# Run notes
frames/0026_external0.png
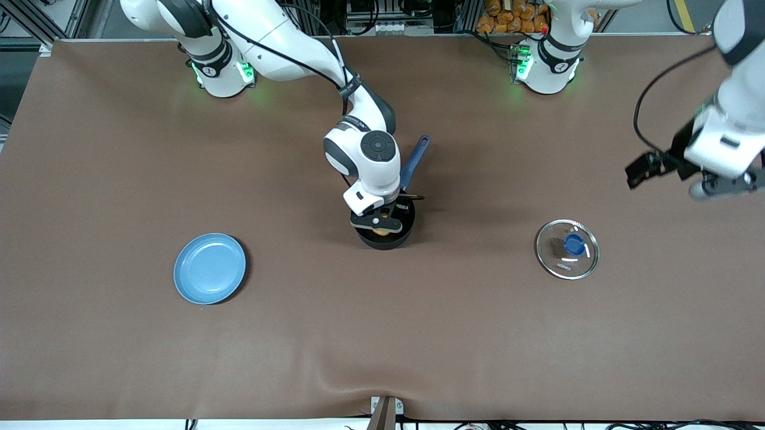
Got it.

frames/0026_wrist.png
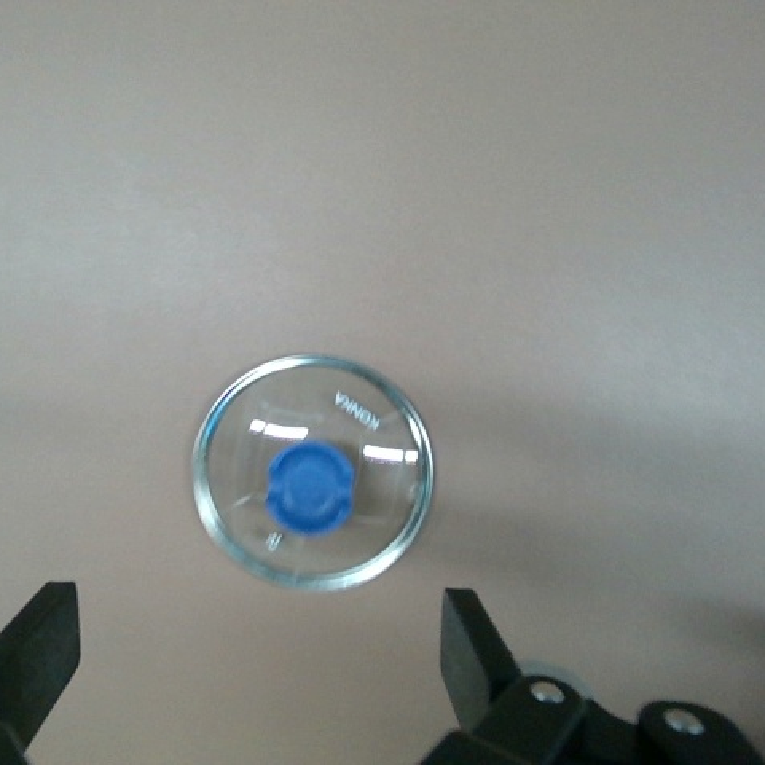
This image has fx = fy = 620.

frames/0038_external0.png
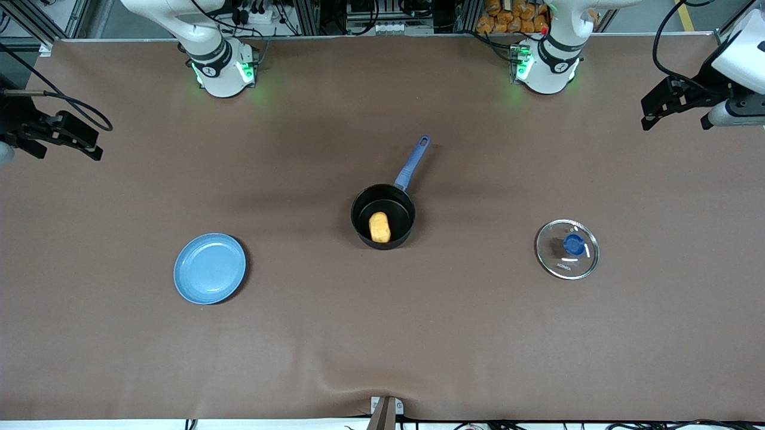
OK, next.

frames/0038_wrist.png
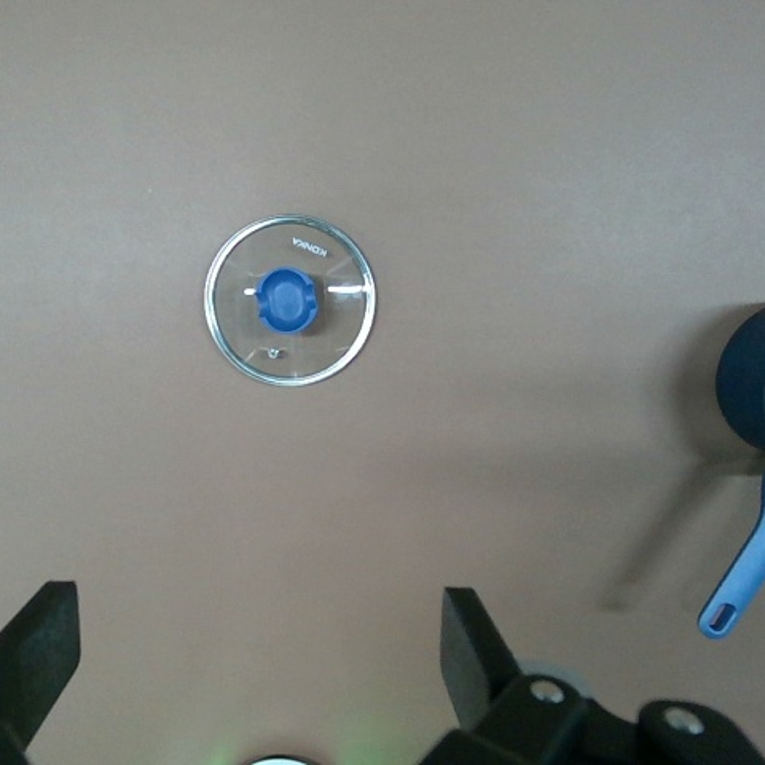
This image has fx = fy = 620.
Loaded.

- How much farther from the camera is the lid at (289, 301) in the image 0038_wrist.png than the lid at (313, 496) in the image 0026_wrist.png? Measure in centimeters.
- 17.6 cm.
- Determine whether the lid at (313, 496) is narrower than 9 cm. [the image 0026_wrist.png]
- No.
